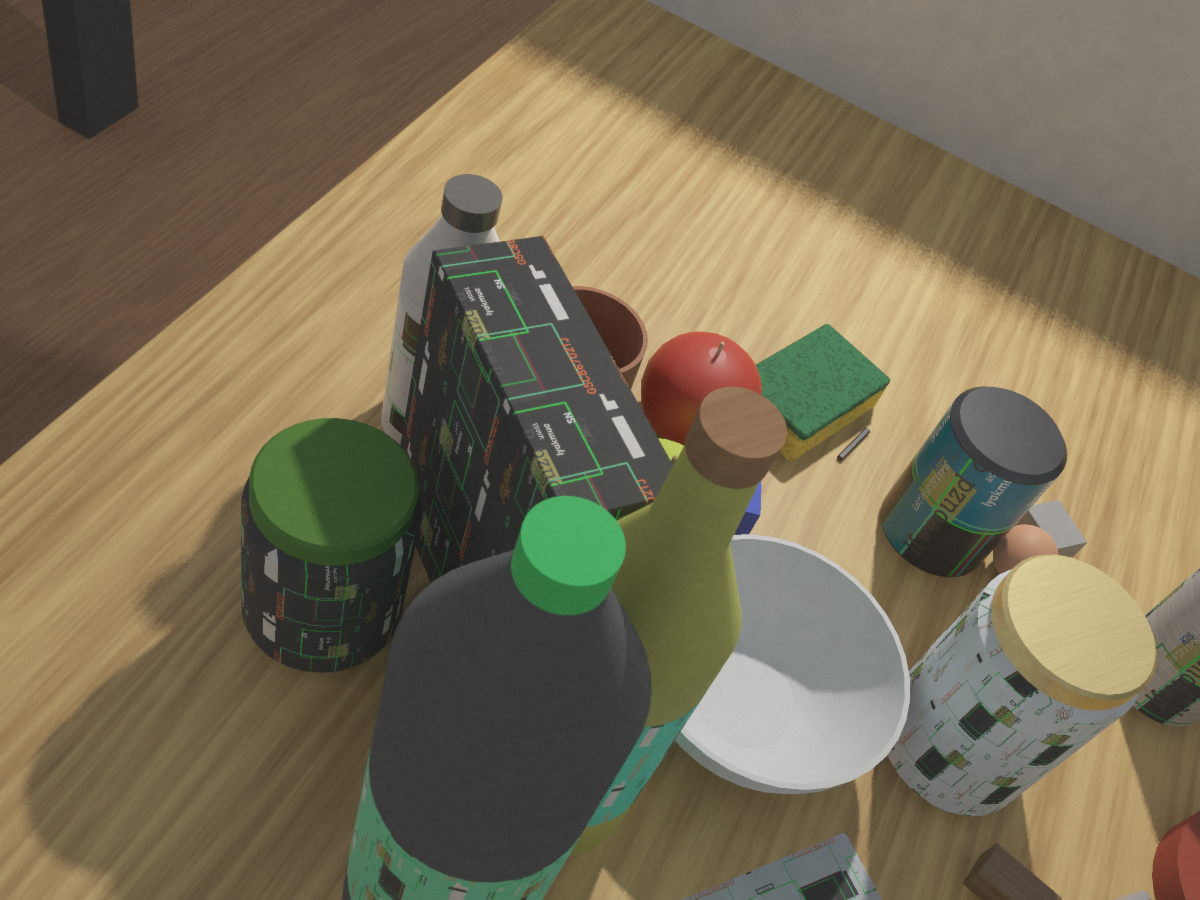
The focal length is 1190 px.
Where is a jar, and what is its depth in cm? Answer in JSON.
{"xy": [1021, 683], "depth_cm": 56.7}
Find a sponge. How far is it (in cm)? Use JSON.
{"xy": [819, 387], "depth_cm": 80.2}
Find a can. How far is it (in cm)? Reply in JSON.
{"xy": [972, 480], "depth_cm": 69.3}
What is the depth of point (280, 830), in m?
0.571
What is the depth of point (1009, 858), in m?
0.630
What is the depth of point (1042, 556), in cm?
59.8
